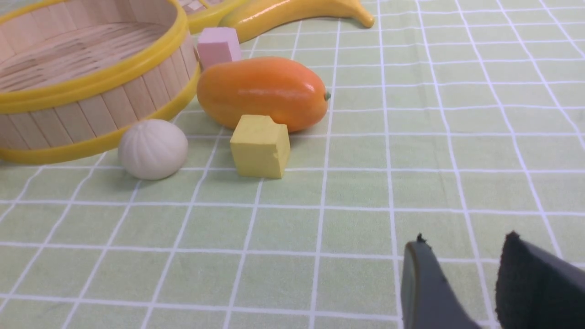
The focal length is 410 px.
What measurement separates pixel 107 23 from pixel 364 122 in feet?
1.104

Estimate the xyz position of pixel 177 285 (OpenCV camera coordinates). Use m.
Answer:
(-0.078, 0.072, 0.263)

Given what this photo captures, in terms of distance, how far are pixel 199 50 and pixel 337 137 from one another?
17.5cm

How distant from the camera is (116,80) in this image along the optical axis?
33.6cm

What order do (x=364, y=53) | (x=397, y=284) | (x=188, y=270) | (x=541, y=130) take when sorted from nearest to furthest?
(x=397, y=284) → (x=188, y=270) → (x=541, y=130) → (x=364, y=53)

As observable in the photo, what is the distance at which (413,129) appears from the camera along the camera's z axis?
35.1cm

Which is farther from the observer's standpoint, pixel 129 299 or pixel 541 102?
pixel 541 102

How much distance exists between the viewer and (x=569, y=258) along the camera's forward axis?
0.252 m

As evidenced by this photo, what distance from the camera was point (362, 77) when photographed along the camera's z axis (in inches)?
16.37

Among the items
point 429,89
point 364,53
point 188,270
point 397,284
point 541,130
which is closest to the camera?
point 397,284

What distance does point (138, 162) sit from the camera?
12.44 inches

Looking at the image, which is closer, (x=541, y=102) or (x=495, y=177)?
(x=495, y=177)

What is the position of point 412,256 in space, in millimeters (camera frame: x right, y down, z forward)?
(27, 21, 102)

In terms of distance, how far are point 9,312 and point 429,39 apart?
0.446 meters

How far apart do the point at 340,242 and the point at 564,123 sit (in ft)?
0.712

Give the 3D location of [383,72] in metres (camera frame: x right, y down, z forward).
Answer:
(0.083, -0.100, 0.418)

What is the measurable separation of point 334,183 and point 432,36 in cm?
24.5

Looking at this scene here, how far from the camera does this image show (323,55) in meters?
0.455

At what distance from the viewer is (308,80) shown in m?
0.326

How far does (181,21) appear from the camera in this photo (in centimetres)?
38.4

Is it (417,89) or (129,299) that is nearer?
(129,299)

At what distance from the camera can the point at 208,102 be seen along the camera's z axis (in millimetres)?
348

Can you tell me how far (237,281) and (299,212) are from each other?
2.58 inches
